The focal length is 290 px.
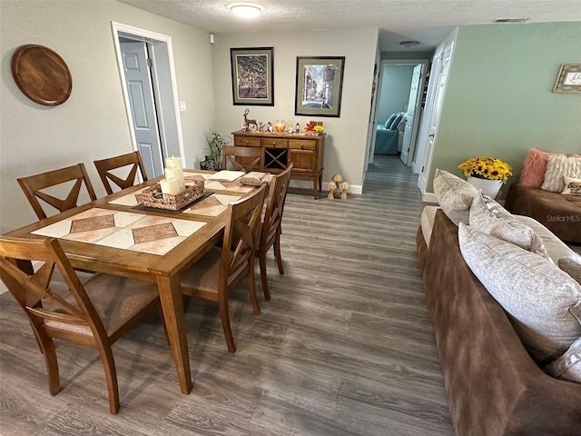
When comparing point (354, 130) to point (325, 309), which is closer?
point (325, 309)

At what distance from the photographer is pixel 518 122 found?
3.67 m

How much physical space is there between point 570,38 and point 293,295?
13.6 ft

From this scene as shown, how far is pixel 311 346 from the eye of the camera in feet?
5.84

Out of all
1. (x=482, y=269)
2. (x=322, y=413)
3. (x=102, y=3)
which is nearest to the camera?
(x=482, y=269)

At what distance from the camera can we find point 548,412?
2.66ft

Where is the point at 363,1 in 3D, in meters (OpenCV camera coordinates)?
(0.67, -1.98, 2.68)

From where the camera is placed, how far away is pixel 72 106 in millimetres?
2568

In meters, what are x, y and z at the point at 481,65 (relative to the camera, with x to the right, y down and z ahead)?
(2.31, -1.84, 3.56)

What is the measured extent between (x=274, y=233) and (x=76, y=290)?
4.42ft

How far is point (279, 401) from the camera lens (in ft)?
4.79

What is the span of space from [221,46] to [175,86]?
114cm

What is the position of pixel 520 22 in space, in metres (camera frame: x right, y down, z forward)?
(2.54, -2.16, 3.25)

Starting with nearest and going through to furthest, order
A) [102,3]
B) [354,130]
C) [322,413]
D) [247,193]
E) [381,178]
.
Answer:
[322,413]
[247,193]
[102,3]
[354,130]
[381,178]

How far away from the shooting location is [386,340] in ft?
6.03

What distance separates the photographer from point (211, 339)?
5.96 ft

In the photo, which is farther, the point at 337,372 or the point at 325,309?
the point at 325,309

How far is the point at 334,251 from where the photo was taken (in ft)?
9.39

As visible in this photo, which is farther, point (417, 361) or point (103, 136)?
point (103, 136)

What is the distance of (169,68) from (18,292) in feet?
10.9

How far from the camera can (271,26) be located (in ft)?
12.4

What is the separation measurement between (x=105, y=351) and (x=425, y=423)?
1.48m

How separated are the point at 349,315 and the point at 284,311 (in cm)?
45
